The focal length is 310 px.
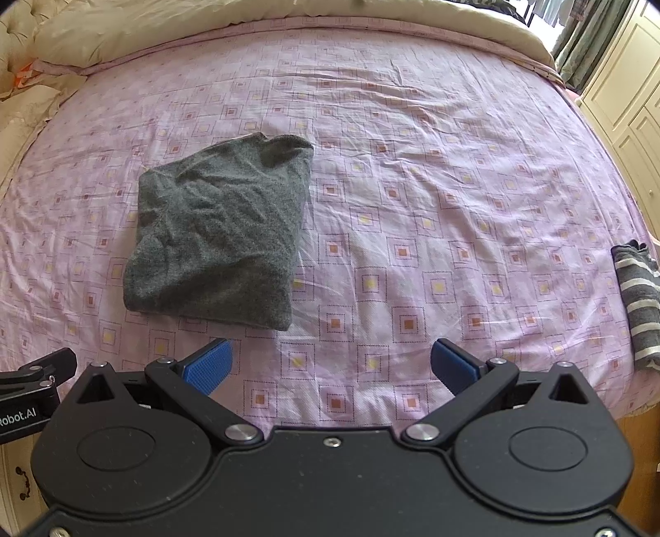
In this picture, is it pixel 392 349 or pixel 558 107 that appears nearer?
pixel 392 349

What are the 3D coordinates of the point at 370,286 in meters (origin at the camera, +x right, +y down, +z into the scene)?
(0.039, 0.016, 0.336)

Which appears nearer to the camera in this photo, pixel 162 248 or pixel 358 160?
pixel 162 248

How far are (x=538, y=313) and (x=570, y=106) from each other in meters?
0.723

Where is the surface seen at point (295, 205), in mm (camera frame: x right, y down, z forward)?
(-42, -69, 322)

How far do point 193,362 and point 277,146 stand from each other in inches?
13.09

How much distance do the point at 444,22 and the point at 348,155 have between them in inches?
24.10

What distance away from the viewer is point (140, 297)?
0.904 ft

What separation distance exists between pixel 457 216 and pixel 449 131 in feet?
0.595

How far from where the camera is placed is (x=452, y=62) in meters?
0.565

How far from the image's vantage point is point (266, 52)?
0.547 meters

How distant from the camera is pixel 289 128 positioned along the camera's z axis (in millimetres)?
430

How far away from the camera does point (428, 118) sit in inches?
18.03

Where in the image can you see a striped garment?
(637, 298)

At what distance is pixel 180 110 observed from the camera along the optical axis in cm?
45.9

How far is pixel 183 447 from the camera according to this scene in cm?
4.8

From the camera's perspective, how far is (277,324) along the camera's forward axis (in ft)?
0.918

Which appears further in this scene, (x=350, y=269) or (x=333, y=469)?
(x=350, y=269)
